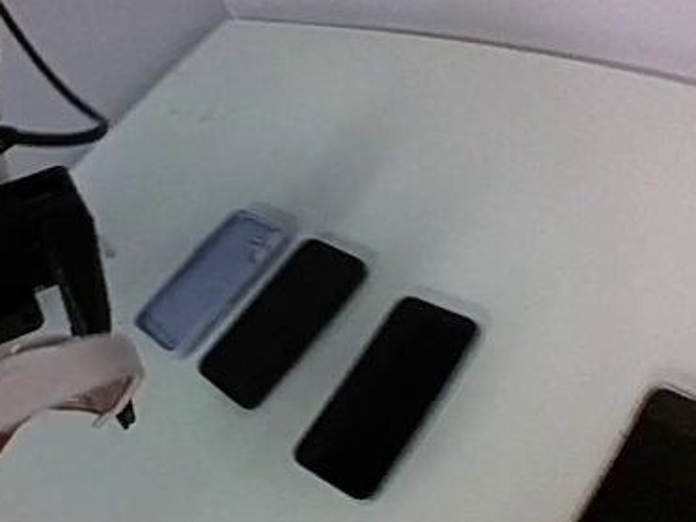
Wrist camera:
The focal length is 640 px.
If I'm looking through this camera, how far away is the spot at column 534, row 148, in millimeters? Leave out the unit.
534
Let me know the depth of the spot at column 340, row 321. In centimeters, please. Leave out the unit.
48.9
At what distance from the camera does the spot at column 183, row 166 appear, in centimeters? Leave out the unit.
69.3
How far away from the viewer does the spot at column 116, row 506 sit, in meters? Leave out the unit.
0.445
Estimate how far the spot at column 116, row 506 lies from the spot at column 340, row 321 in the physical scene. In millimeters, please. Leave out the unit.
225
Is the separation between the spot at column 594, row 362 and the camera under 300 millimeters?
no
